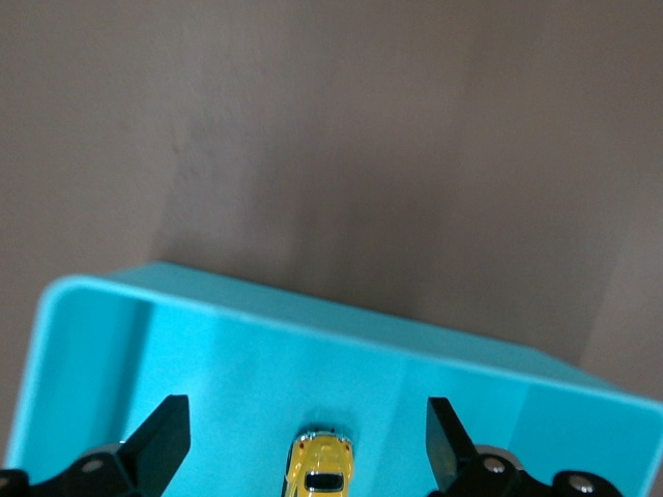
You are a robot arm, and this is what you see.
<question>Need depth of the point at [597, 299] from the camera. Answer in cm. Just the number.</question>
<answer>31.2</answer>
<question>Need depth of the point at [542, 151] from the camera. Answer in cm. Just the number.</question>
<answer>28.8</answer>
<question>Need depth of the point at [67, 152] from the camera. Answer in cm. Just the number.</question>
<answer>24.0</answer>
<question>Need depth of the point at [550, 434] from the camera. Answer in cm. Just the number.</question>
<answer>27.5</answer>
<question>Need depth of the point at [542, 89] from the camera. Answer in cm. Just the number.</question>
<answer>28.2</answer>
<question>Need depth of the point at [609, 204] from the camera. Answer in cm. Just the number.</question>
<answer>30.3</answer>
